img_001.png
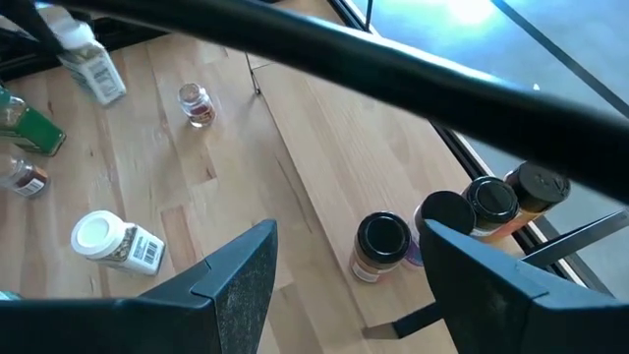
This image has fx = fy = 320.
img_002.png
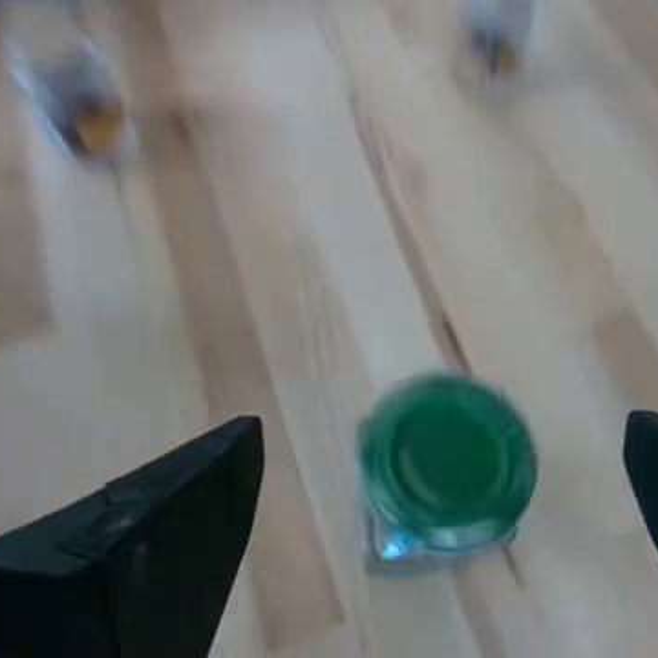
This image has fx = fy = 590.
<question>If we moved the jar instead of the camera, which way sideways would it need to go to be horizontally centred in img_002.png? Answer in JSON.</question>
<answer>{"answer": "left"}</answer>
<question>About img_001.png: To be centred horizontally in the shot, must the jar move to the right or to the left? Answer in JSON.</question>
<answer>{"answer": "right"}</answer>
